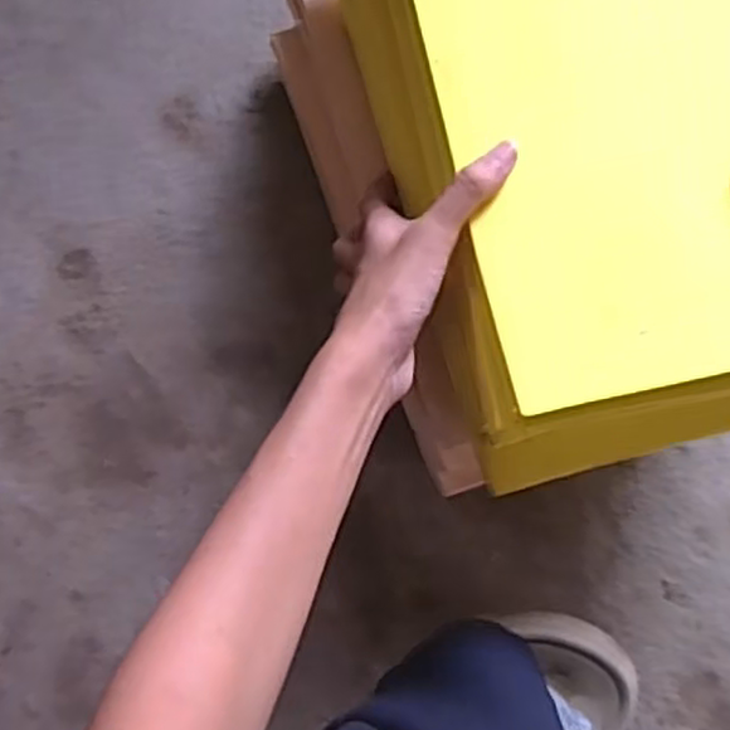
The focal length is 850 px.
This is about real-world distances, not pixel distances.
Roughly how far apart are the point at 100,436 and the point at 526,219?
30.3cm

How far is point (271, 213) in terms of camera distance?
0.545 metres

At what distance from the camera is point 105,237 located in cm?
54.4

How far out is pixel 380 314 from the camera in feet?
1.207

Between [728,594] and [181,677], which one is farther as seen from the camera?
[728,594]

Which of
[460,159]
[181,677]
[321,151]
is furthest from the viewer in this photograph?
[321,151]

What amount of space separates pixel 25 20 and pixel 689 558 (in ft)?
1.812

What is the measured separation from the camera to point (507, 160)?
377 mm

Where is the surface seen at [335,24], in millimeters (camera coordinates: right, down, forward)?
(-19, -195, 489)

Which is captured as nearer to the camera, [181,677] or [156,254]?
[181,677]

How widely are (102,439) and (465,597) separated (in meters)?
0.253

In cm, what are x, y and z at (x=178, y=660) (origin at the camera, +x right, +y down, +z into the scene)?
(-6.9, 10.9, 30.4)

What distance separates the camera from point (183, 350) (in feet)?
1.773

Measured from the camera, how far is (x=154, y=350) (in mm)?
540

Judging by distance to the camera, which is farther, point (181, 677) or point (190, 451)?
point (190, 451)

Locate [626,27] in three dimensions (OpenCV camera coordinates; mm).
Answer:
(114, -151, 401)

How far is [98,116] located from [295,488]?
33.6 cm

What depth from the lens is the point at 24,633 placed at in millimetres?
524

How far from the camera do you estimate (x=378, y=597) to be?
545mm

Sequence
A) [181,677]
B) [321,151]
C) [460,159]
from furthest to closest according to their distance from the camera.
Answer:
[321,151], [460,159], [181,677]

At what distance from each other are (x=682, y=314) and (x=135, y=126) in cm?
35.9

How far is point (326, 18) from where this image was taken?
48.9 centimetres

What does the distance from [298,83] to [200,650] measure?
348 mm
